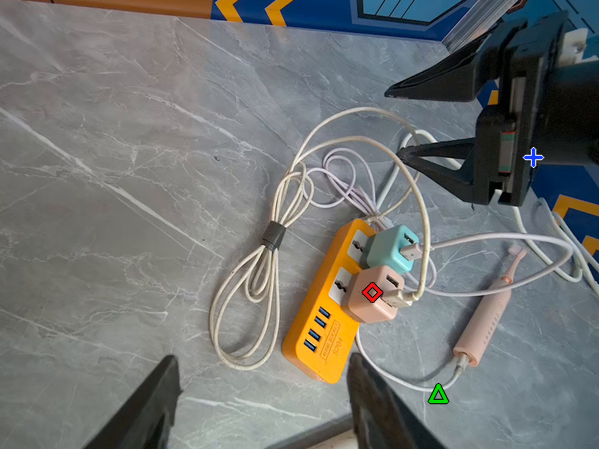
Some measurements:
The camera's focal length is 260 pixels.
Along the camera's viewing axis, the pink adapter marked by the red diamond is 23.5 centimeters out.
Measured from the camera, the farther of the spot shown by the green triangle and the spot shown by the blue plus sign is the spot shown by the green triangle.
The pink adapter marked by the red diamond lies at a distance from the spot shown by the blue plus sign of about 13.9 centimeters.
